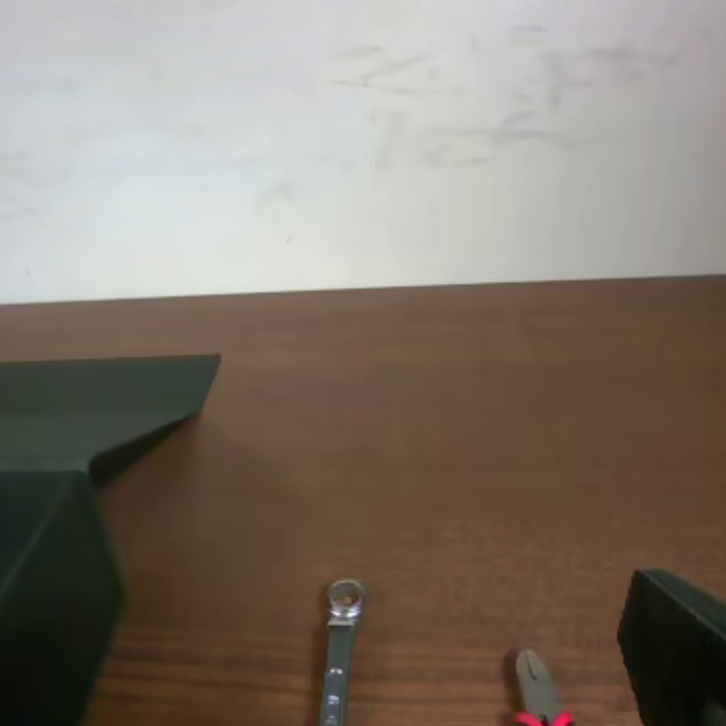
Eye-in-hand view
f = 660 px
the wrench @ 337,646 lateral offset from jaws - Right by 1.4 cm
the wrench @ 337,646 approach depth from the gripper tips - 14.8 cm
